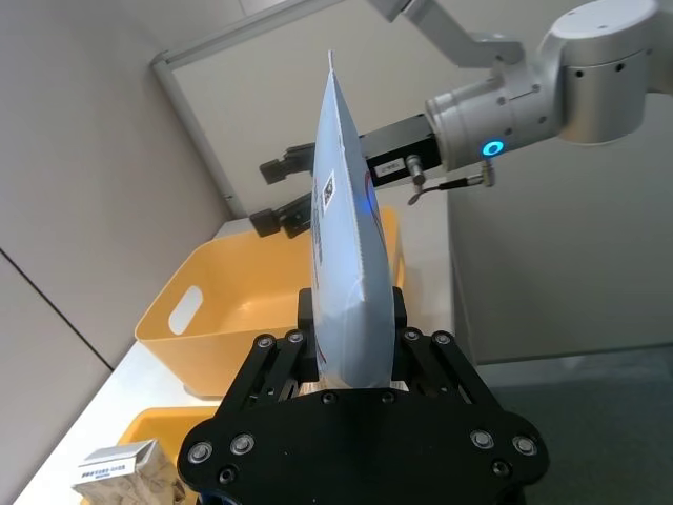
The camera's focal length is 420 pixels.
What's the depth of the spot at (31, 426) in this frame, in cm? 51.4 cm.
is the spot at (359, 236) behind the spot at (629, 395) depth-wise No.
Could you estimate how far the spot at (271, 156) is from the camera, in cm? 87.4 cm.
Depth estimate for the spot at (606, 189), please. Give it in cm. 80.2 cm.
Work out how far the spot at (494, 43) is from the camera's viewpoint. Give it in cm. 26.9 cm.
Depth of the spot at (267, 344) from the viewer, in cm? 15.2 cm.
